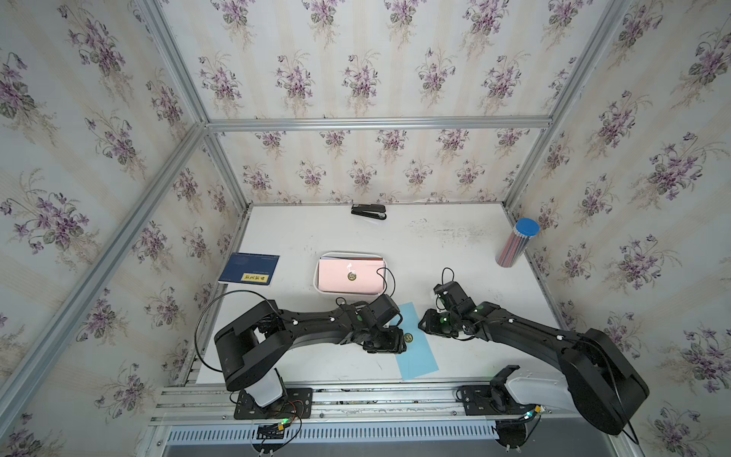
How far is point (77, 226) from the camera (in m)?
0.56
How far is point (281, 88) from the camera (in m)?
0.90
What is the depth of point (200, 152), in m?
0.97
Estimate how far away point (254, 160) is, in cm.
110.1
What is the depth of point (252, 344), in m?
0.47
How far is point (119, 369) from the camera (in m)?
0.65
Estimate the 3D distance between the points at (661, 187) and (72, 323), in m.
1.26
